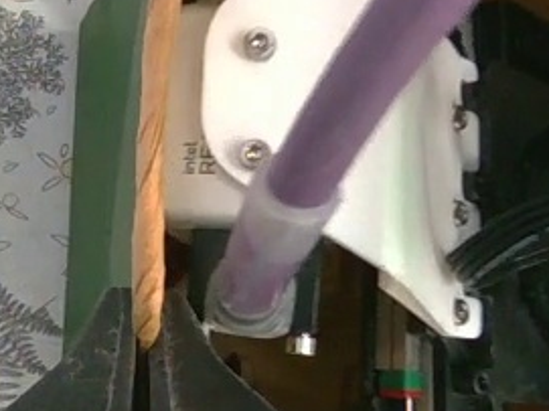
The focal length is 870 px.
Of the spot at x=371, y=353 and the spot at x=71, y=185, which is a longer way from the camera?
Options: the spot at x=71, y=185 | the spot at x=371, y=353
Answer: the spot at x=71, y=185
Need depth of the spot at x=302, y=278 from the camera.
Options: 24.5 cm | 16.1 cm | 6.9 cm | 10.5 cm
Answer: 16.1 cm
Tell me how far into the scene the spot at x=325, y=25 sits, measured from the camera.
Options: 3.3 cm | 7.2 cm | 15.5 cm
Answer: 15.5 cm
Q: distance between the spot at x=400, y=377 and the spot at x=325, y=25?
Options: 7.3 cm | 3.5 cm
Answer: 7.3 cm
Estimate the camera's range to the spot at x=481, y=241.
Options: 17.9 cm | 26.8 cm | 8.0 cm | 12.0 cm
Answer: 17.9 cm
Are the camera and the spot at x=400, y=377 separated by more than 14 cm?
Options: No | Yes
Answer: Yes
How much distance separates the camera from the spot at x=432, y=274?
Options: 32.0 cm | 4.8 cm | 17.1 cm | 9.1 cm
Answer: 17.1 cm
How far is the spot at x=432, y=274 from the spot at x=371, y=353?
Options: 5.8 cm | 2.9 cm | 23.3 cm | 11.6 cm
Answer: 2.9 cm
